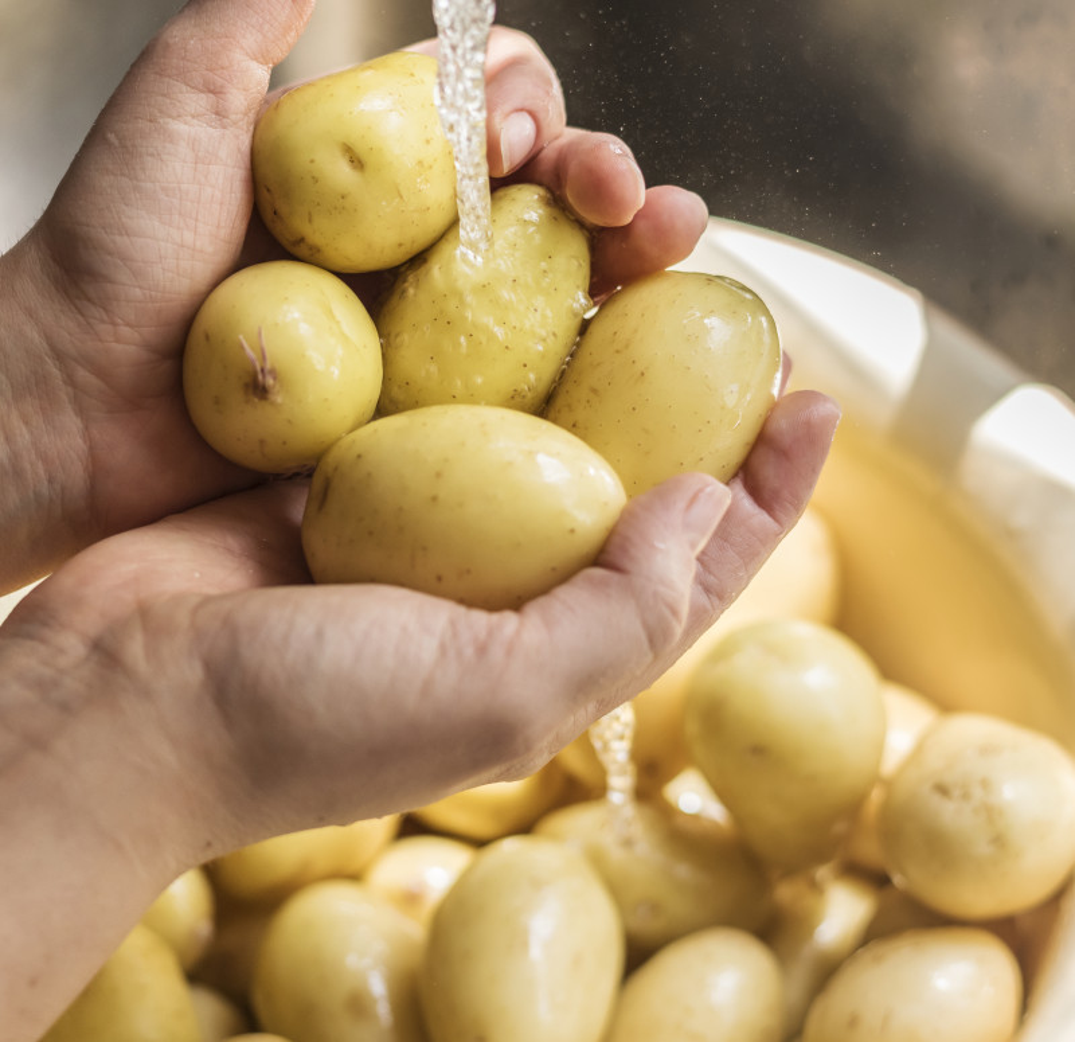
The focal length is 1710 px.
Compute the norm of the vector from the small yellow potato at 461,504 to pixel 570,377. About 0.066 metres.
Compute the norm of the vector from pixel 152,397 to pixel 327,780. About 0.128 metres.
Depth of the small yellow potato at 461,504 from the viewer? About 0.337 metres.
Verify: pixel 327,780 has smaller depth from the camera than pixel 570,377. Yes.
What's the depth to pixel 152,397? About 0.414 metres.
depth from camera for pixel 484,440 About 0.342 metres.
